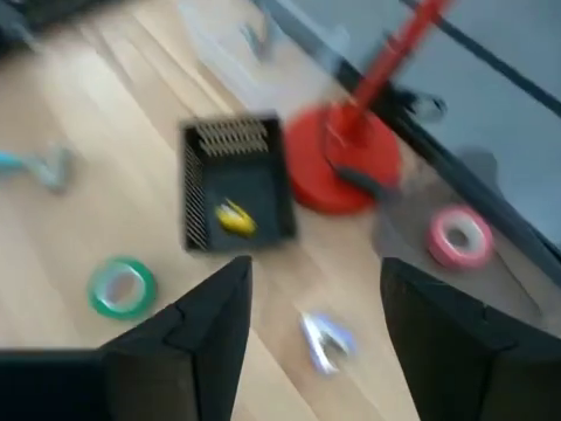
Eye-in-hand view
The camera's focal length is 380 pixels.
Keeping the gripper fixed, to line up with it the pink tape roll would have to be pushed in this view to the left.
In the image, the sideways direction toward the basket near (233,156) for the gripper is left.
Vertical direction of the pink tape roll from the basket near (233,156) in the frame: down
